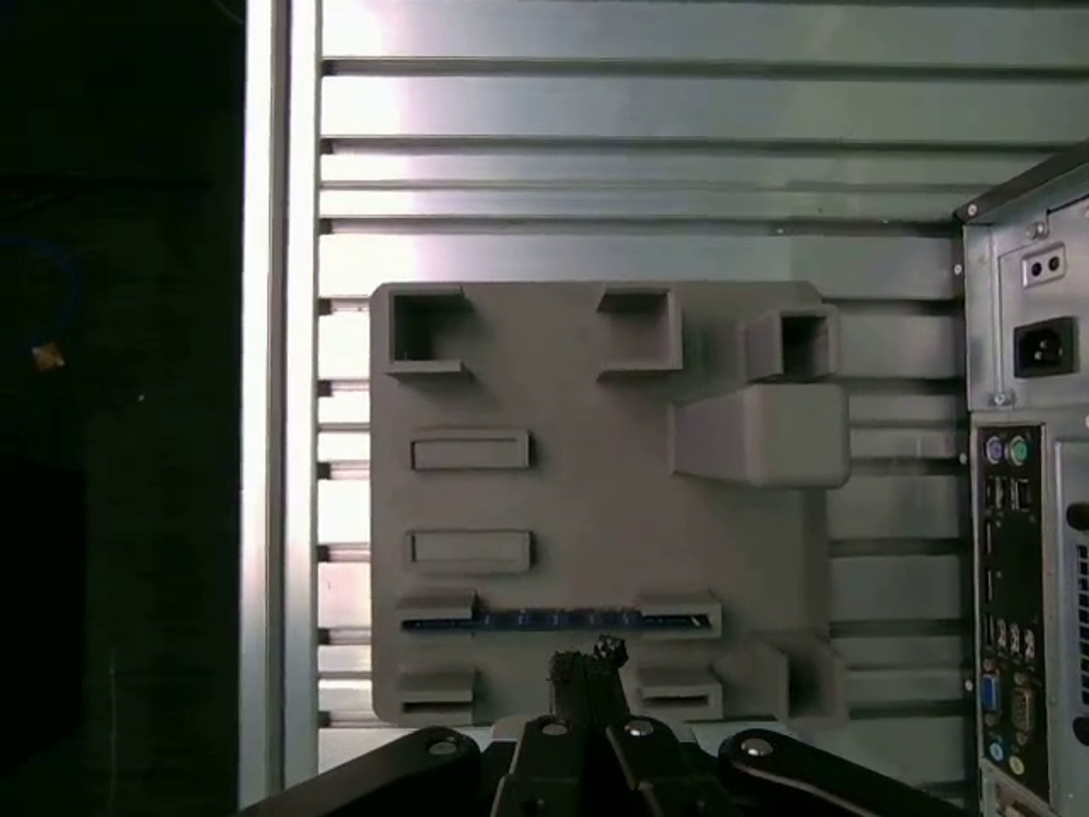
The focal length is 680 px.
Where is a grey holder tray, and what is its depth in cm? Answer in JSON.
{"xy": [610, 458], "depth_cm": 31.9}
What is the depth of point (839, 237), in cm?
33.2
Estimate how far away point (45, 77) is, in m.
1.156
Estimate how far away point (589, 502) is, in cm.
31.9
